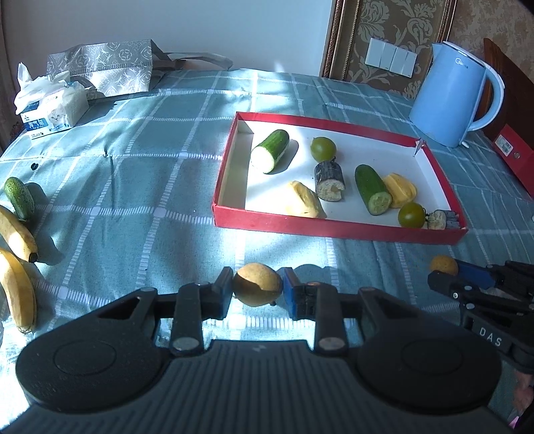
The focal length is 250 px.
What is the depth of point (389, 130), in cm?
42.7
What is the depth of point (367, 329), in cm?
7.3
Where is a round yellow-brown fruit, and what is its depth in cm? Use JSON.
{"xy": [256, 283], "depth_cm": 13.6}
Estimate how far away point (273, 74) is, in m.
0.553
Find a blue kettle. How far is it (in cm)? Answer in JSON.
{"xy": [447, 100], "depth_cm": 38.3}
